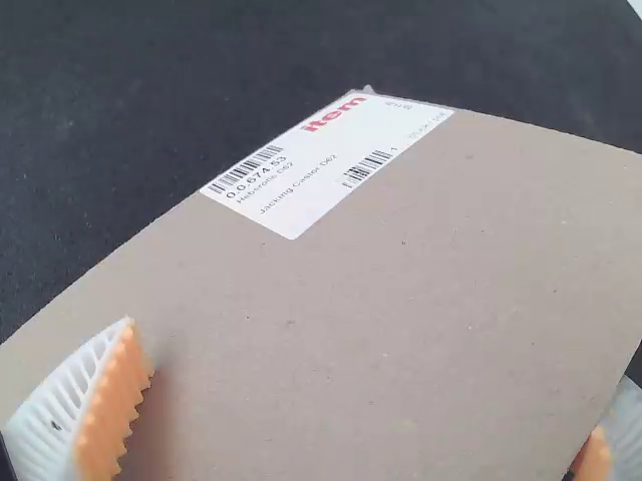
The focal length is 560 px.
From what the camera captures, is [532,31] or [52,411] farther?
[532,31]

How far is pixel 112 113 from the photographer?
0.820 ft

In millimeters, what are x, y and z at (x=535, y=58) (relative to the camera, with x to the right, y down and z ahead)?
(148, -151, 388)

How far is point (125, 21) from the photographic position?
0.885ft

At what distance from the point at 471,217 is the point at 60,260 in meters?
0.177

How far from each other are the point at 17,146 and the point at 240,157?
120 mm

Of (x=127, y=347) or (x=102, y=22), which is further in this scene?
(x=102, y=22)

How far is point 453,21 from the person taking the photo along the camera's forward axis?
367 mm

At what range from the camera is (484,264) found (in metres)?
0.138

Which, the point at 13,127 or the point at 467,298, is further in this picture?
the point at 13,127

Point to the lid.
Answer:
[401, 300]

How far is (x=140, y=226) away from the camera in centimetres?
23.8

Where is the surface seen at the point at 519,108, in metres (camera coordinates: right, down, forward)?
(0.120, -0.098, 0.357)

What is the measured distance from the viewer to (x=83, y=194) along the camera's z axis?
23.2cm

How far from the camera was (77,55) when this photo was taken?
0.827 feet

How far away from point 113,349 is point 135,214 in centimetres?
14.3

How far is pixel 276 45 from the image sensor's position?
0.985 ft

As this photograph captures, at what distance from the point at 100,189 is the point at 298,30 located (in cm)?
15.4
